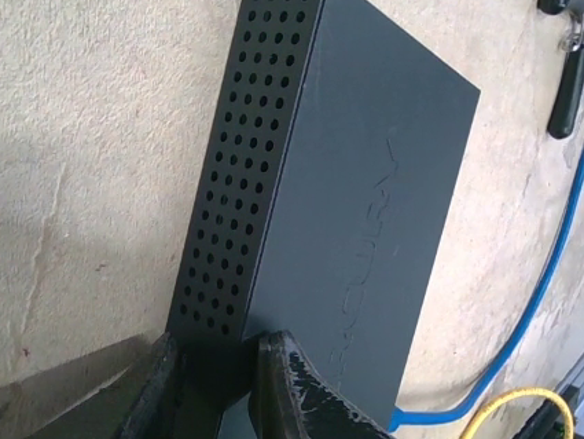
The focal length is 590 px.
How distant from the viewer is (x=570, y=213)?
0.45 metres

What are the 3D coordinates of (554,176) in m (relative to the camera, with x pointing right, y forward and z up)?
(0.175, 0.406, 0.028)

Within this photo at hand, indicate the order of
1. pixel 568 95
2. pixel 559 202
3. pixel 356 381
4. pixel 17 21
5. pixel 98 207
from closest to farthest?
pixel 17 21, pixel 98 207, pixel 356 381, pixel 568 95, pixel 559 202

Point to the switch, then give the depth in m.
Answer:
(326,183), 0.152 m

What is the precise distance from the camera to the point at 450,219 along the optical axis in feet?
0.93

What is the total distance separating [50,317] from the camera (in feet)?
0.41

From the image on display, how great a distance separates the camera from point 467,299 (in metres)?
0.33

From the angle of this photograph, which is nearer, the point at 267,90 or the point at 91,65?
the point at 91,65

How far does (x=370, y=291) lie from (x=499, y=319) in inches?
9.32

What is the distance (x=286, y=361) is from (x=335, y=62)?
2.84 inches

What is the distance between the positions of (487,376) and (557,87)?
18.4 cm

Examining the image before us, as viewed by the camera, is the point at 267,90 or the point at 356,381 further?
the point at 356,381

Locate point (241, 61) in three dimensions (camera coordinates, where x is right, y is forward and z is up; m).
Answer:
(-0.013, 0.147, 0.039)

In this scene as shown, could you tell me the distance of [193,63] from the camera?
0.460ft

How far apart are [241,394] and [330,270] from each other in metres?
0.04

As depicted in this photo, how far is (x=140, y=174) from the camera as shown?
13.5 cm

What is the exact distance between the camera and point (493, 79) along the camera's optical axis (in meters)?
0.29

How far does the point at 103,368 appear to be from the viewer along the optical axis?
0.14 meters
